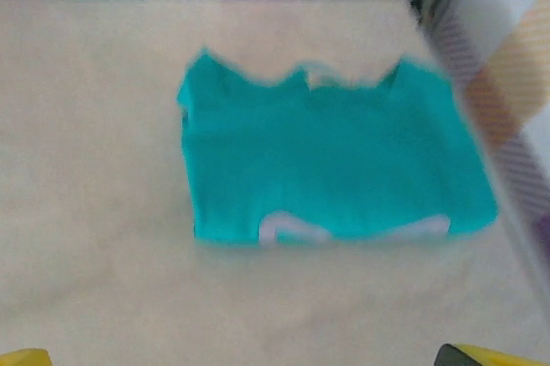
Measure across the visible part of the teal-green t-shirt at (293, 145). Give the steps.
Actual size ≈ 22.3 cm
Edges: (182, 149), (476, 141)
Apparent size = √((476 − 182)² + (149 − 141)²) = 294 px
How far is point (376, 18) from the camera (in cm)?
41.5
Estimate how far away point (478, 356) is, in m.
0.080
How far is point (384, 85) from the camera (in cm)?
32.5
